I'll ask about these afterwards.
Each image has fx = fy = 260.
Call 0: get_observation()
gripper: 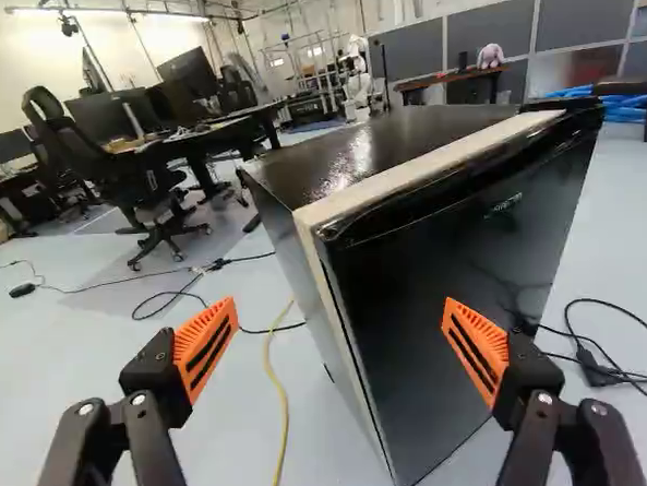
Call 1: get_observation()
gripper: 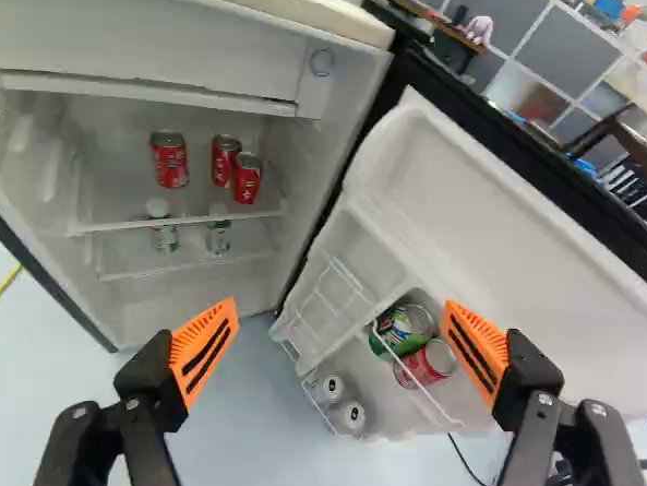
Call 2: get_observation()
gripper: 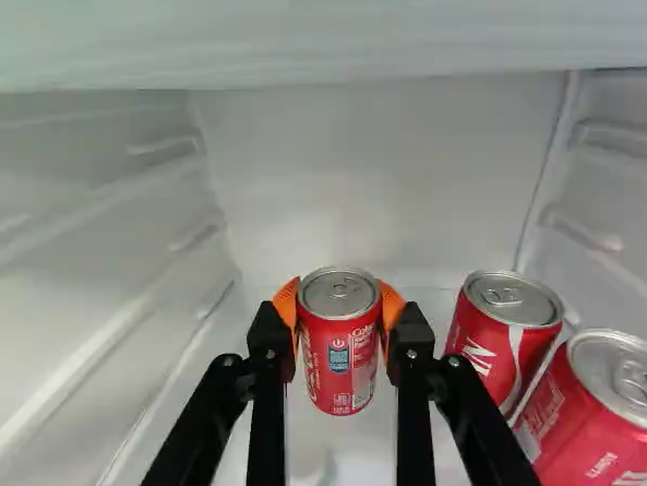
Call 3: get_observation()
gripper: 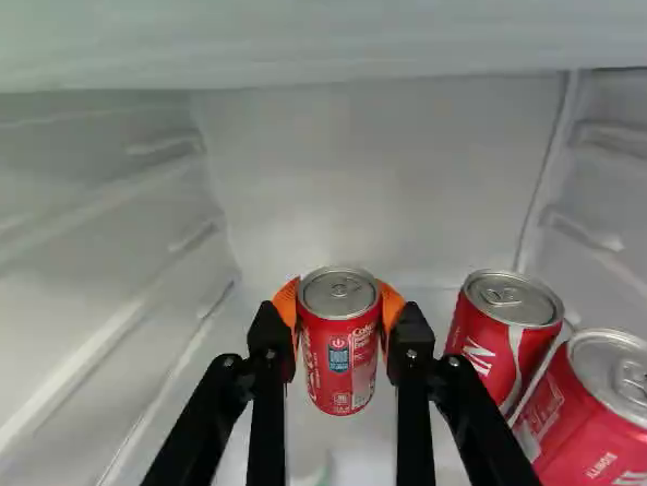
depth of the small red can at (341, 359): 6.2 inches.
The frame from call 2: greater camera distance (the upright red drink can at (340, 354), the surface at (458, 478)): The surface at (458, 478).
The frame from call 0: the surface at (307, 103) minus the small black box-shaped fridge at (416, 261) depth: 197.3 inches.
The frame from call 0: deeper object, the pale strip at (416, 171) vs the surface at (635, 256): The surface at (635, 256).
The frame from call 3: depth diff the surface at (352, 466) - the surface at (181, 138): -2.4 inches.
